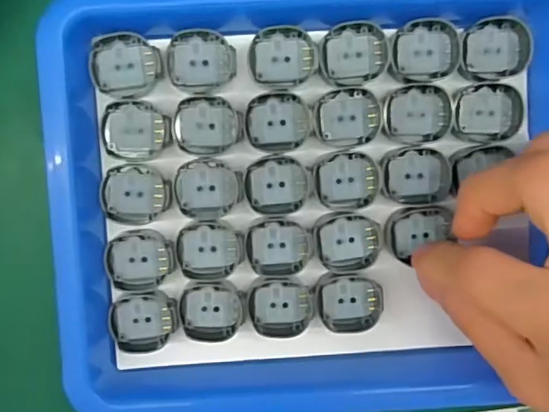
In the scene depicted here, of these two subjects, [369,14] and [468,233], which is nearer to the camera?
[468,233]

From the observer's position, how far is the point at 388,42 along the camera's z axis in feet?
0.769

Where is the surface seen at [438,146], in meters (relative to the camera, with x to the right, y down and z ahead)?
(0.069, -0.025, 0.241)

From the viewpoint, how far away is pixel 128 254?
23.6 centimetres

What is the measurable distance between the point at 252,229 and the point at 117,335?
7.3 centimetres

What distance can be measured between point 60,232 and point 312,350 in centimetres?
11.4

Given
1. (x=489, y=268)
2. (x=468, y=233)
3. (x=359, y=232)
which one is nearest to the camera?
(x=489, y=268)

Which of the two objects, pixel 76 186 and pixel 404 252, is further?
pixel 404 252

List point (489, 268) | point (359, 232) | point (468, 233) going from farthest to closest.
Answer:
1. point (359, 232)
2. point (468, 233)
3. point (489, 268)

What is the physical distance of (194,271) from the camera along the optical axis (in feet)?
0.786

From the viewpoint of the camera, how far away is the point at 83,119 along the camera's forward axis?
225 millimetres

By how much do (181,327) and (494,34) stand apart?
0.180m

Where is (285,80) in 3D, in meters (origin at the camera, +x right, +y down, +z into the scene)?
(0.004, -0.052, 0.233)

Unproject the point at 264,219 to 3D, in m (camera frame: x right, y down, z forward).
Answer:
(-0.004, 0.006, 0.240)

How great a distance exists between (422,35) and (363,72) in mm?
28

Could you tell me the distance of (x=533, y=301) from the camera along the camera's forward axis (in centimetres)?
18.7

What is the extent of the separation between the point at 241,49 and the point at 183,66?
0.025m

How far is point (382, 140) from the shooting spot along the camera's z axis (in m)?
0.240

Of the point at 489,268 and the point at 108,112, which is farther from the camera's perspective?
the point at 108,112

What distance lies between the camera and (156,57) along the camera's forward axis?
22.8 cm

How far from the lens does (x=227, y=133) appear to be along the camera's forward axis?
23.5cm

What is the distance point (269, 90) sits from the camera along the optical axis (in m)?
0.234

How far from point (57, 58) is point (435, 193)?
0.534 feet
